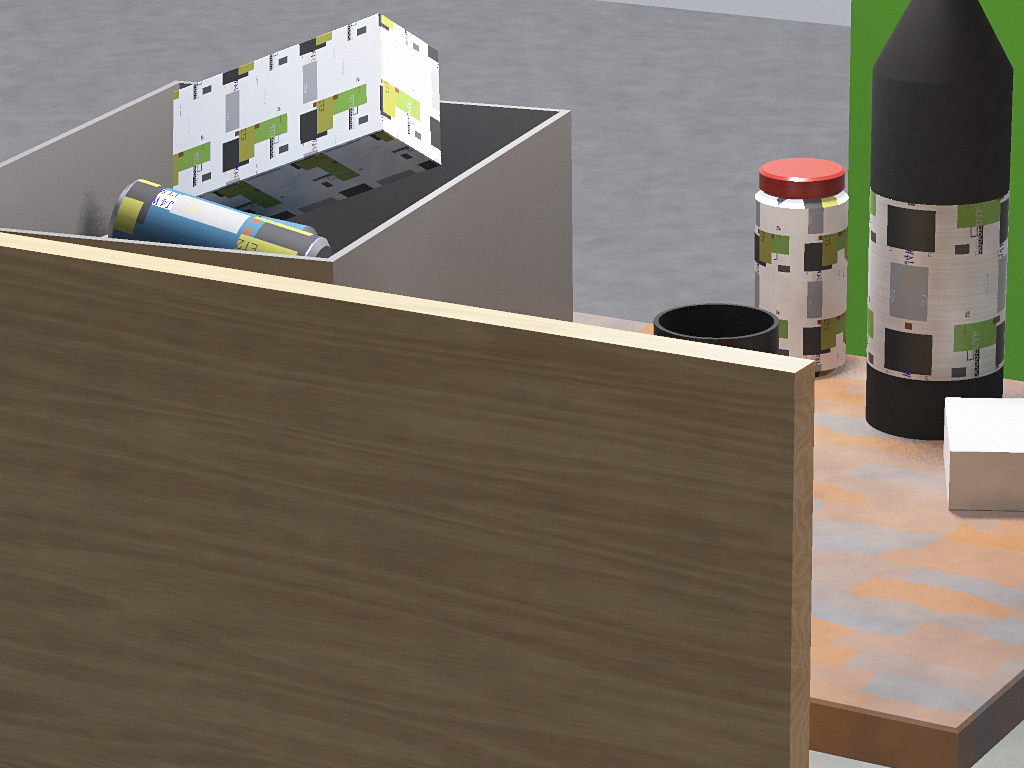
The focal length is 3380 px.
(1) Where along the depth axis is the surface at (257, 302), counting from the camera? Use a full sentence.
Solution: In this image, the depth of the surface at (257, 302) is roughly 161 cm.
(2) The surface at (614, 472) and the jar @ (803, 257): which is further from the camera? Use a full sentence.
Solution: Ranking the surface at (614, 472) and the jar @ (803, 257) by depth, the farther comes out as the jar @ (803, 257).
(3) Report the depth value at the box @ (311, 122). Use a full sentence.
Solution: Along the camera's viewing axis, the box @ (311, 122) is 217 cm out.
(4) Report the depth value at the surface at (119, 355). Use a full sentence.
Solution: Relative to the camera, the surface at (119, 355) sits at a depth of 166 cm.
